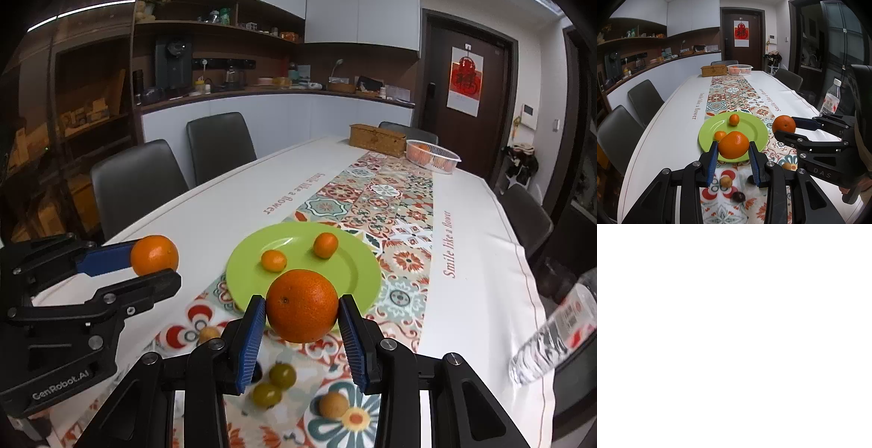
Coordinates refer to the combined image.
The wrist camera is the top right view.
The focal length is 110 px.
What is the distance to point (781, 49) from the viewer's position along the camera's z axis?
5.568 feet

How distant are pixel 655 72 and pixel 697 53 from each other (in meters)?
0.95

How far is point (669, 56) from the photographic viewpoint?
1.66m

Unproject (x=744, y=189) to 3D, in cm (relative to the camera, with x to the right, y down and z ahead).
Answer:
(2.6, 16.5, 20.0)

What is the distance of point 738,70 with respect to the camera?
3.065 ft

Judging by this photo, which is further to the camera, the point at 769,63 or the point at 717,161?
the point at 769,63

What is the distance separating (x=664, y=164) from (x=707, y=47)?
2.16 m

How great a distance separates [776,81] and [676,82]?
1.68 metres

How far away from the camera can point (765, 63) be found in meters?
2.10

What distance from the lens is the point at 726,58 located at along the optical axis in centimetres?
214.0

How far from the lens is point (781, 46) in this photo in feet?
5.51

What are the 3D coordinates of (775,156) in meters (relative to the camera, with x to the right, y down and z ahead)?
(0.120, 0.111, 0.270)

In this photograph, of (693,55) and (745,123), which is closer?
(745,123)

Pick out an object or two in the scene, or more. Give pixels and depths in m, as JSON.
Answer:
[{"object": "plate", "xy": [751, 127], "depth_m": 0.361}]

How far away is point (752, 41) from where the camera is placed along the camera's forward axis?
6.364 ft

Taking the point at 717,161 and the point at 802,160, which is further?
the point at 717,161

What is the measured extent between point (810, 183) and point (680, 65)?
7.113 ft

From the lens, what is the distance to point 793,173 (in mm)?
63
